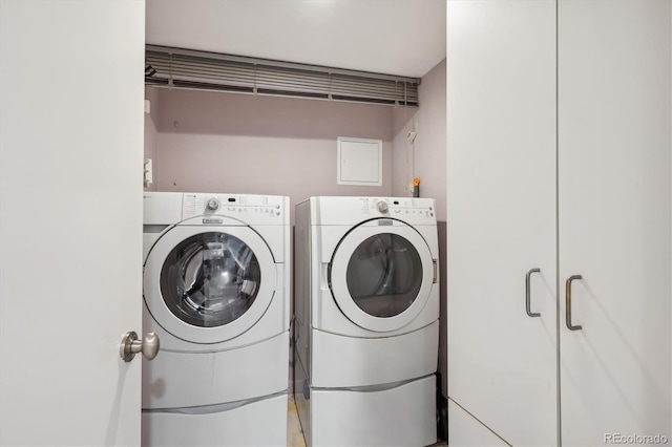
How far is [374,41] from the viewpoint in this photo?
5.79 feet

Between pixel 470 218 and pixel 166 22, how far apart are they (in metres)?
1.74

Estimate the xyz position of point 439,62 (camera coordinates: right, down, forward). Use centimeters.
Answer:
(67, -104, 199)

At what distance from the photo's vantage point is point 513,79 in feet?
2.85

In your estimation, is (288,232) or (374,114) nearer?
(288,232)

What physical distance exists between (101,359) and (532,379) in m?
1.00

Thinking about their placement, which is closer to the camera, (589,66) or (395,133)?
(589,66)

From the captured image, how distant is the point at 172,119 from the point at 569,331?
2.42 m

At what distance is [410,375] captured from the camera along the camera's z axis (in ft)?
5.46

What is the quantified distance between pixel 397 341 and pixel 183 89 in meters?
2.10

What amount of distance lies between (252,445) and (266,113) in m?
2.08

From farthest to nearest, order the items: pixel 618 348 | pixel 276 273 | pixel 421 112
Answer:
pixel 421 112
pixel 276 273
pixel 618 348

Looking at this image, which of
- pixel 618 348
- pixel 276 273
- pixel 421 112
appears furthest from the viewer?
pixel 421 112

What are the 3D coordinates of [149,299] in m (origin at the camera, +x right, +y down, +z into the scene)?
(-0.83, 0.34, 1.36)

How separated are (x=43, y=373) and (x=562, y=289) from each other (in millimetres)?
1001

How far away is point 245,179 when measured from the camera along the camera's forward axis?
7.43ft

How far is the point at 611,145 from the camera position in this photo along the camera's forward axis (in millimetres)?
672

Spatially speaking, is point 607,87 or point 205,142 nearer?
point 607,87

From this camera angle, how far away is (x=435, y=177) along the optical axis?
2021 millimetres

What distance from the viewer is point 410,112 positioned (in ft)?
7.65

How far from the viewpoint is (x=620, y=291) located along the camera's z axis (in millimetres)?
663

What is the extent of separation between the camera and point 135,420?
2.36 ft

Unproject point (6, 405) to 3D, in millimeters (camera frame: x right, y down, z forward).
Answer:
(-356, 197, 333)
